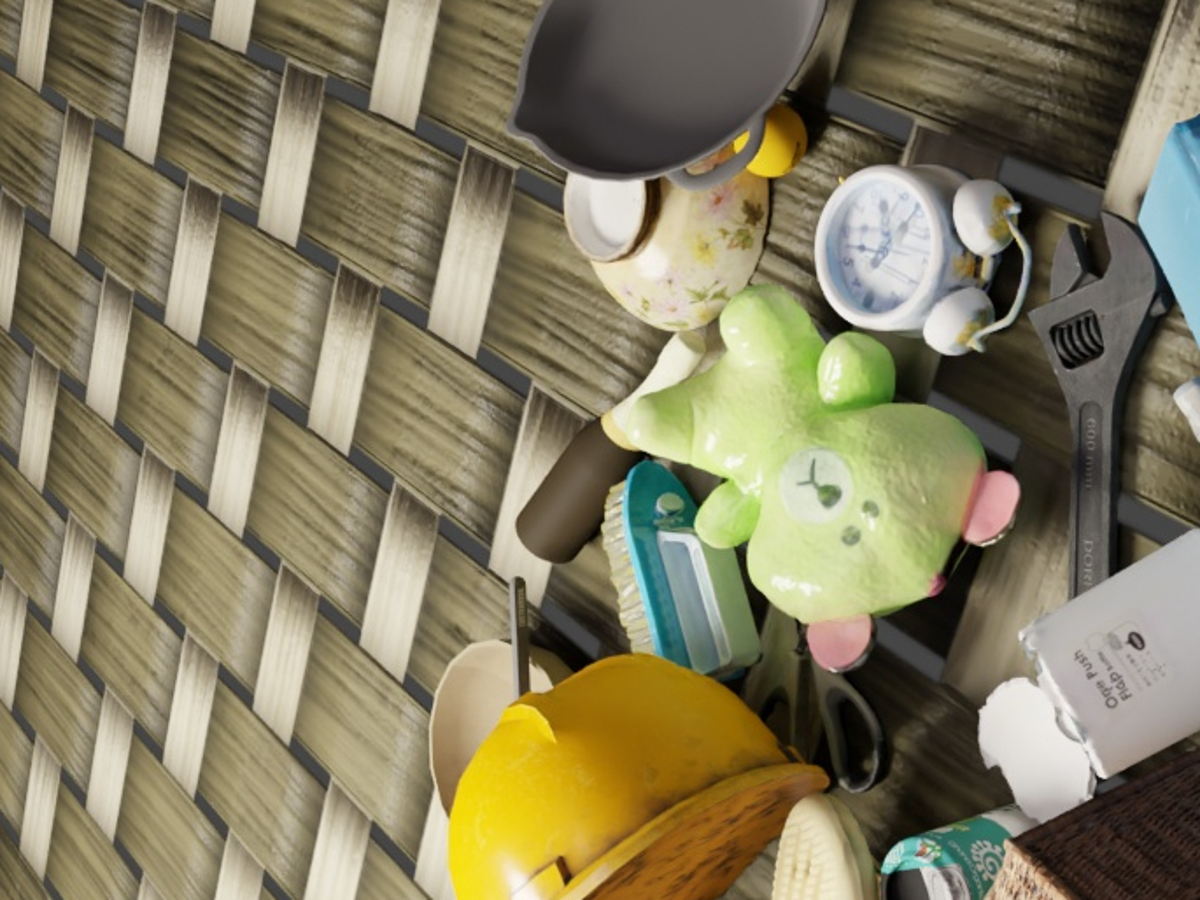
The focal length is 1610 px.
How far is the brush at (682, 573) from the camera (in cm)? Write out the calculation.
Edges: (648, 460), (703, 675)
Actual size across the view ≈ 12.8 cm
Size in the image = √((703 − 648)² + (675 − 460)²) = 222 px
Depth = focal length × actual size / size in the image = 1610 × 12.8 / 222 = 92.8 cm
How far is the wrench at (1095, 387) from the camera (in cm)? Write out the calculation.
Edges: (1139, 234), (1070, 593)
Actual size across the view ≈ 17.3 cm
Size in the image = √((1139 − 1070)² + (593 − 234)²) = 366 px
Depth = focal length × actual size / size in the image = 1610 × 17.3 / 366 = 76.1 cm
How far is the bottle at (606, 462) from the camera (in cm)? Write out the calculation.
Edges: (687, 331), (535, 557)
Actual size across the view ≈ 16.4 cm
Size in the image = √((687 − 535)² + (557 − 331)²) = 272 px
Depth = focal length × actual size / size in the image = 1610 × 16.4 / 272 = 97.1 cm
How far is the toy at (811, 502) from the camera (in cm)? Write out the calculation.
Edges: (745, 289), (987, 545)
Actual size across the view ≈ 18.1 cm
Size in the image = √((987 − 745)² + (545 − 289)²) = 352 px
Depth = focal length × actual size / size in the image = 1610 × 18.1 / 352 = 82.8 cm
